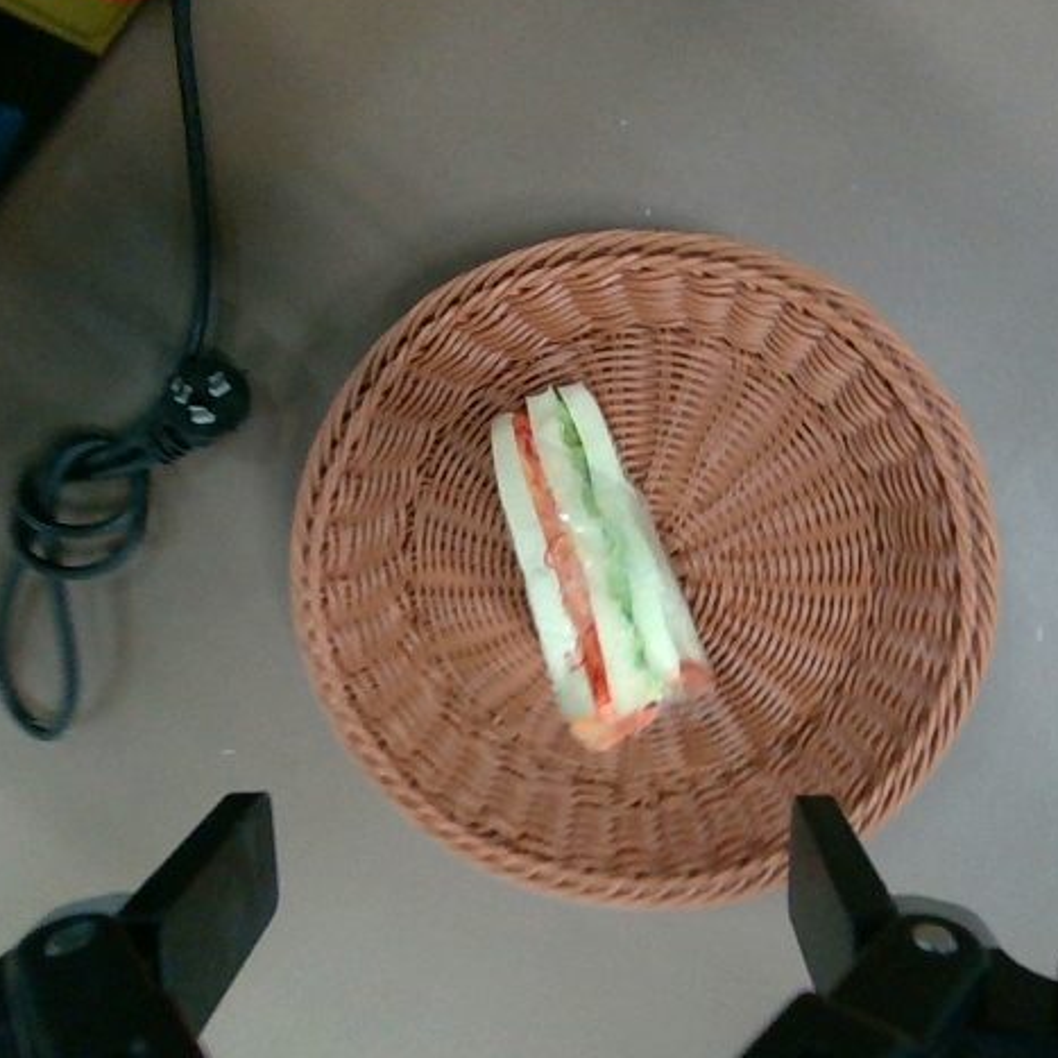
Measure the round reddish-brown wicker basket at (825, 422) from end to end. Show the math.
Physical size ~ 29.4 cm
Endpoints: (291, 568), (997, 568)
Size in pixels = 997 - 291 = 706 px
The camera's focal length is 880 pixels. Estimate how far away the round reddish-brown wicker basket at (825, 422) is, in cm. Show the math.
Depth = focal length * physical size / size in pixels = 880 * 29.4 / 706 = 36.6 cm
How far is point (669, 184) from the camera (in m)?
0.380
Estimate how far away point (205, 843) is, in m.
0.128
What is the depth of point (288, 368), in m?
0.409
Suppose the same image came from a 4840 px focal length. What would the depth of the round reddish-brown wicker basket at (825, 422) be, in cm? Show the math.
Depth = focal length * physical size / size in pixels = 4840 * 29.4 / 706 = 201.6 cm
